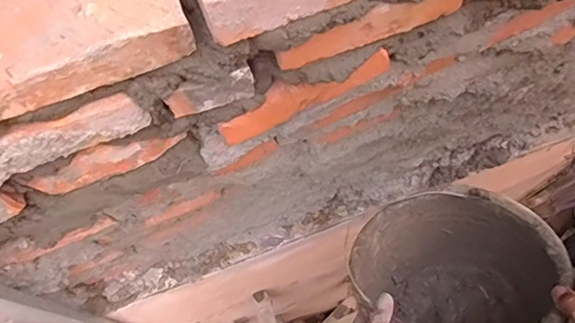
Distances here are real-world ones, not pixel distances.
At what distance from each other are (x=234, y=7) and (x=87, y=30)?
95 mm

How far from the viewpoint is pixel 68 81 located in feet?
1.064

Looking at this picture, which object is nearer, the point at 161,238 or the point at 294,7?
the point at 294,7

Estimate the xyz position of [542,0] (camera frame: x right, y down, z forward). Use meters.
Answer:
(0.223, -0.141, 0.430)

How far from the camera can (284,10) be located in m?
0.342

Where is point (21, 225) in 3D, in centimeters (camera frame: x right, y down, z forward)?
(-25.8, 6.3, 47.2)

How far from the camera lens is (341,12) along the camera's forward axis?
359mm

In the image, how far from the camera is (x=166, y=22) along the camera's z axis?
32.0 centimetres

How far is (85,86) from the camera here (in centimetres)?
33.8

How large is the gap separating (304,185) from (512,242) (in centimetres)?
31.3

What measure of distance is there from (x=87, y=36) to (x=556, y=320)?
0.520m

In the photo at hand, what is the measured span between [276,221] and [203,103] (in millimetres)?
412

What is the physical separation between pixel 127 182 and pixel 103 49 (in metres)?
0.175

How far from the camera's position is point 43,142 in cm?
36.7

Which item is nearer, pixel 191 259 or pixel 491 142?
pixel 191 259

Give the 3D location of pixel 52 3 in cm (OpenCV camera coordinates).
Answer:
(-15.3, -10.3, 32.4)

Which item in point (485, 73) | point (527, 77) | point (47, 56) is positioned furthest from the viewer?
point (527, 77)

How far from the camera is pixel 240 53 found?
1.198 feet

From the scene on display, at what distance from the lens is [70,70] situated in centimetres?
31.5

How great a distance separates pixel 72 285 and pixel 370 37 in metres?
0.556

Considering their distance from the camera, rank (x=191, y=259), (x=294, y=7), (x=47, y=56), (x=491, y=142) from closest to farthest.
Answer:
(x=47, y=56) → (x=294, y=7) → (x=191, y=259) → (x=491, y=142)

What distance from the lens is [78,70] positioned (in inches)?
12.54

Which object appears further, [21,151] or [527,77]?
[527,77]
